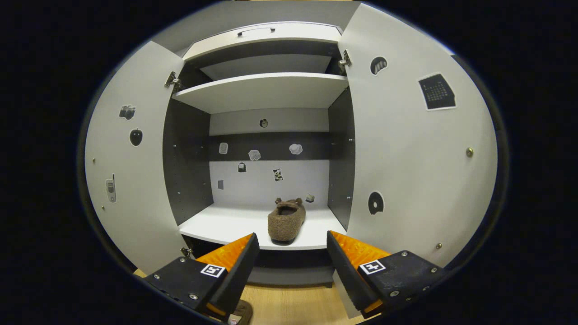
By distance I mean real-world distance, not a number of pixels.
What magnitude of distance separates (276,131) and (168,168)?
0.41m

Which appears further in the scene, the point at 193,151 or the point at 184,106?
the point at 193,151

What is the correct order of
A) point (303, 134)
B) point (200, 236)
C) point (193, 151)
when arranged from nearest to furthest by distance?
point (200, 236)
point (193, 151)
point (303, 134)

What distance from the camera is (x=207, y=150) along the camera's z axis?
0.53 meters

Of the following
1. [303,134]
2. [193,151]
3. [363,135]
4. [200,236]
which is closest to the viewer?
[363,135]

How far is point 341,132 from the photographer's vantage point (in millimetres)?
397

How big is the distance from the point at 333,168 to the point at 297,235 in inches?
11.50

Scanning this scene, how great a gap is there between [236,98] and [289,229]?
46.3cm

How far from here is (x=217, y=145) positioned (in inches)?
21.66

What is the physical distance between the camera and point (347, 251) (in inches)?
3.87

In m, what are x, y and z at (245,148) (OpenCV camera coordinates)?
(-0.178, -0.080, 0.556)

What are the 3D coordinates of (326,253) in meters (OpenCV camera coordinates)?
(0.145, 0.395, 0.462)

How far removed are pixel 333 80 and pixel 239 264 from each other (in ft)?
1.39

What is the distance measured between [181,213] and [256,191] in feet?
1.05

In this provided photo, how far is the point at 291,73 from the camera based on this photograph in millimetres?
286

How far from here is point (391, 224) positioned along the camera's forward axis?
0.469ft

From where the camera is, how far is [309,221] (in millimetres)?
429

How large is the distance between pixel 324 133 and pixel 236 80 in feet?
1.30

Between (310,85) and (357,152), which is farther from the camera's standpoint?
(310,85)

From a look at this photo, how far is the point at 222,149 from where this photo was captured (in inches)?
21.77

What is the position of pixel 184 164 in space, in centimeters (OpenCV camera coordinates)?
(-34.5, -0.6, 37.7)

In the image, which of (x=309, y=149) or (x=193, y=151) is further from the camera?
(x=309, y=149)

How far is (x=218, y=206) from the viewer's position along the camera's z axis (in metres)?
0.53
